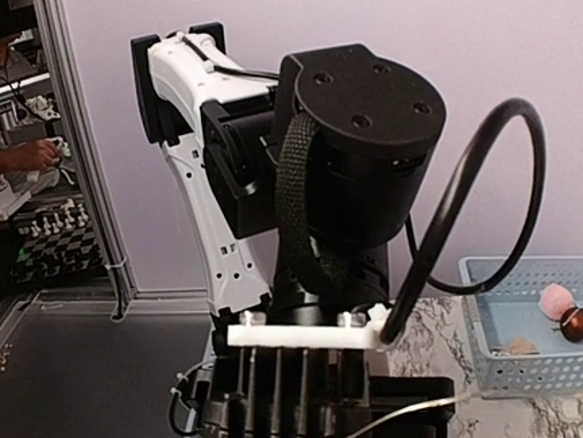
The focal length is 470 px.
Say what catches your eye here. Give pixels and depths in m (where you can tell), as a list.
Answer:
- pink ball (556, 300): 0.607 m
- brown ball (575, 323): 0.567 m
- thin pale thread (377, 422)

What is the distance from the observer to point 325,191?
0.17 metres

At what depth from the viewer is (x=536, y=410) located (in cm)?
49.4

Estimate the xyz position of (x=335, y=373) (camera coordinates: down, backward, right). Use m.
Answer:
(0.033, -0.096, 0.010)

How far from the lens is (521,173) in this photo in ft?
2.17

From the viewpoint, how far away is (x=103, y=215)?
2.288 ft

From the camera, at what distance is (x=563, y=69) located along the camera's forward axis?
58.3cm

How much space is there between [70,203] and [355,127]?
3.706 feet

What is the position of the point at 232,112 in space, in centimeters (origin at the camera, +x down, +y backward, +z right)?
(-6.6, -28.2, -3.6)

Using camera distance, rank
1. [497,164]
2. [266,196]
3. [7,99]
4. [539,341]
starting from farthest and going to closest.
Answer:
[7,99] > [497,164] > [539,341] > [266,196]

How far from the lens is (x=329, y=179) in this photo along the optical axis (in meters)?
0.17

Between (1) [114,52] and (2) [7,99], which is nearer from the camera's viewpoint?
(1) [114,52]

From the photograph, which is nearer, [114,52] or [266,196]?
[266,196]

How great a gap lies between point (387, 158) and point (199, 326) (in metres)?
0.60

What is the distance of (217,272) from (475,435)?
13.96 inches

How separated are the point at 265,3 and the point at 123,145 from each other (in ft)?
0.96

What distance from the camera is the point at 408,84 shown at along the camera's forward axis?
0.17 meters

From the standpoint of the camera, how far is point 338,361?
0.324 feet
